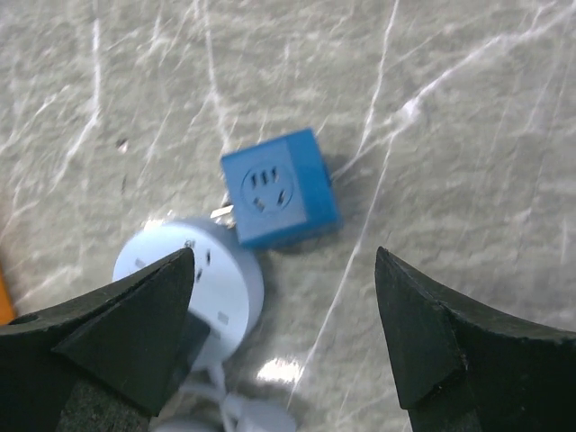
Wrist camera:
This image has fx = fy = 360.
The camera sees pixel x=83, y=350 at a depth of 75mm.
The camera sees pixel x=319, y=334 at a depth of 249mm.
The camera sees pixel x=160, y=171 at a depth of 289mm.
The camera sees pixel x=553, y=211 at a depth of 229mm.
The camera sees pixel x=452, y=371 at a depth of 73mm.
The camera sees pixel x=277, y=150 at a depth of 208mm.
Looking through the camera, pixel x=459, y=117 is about 247mm away.
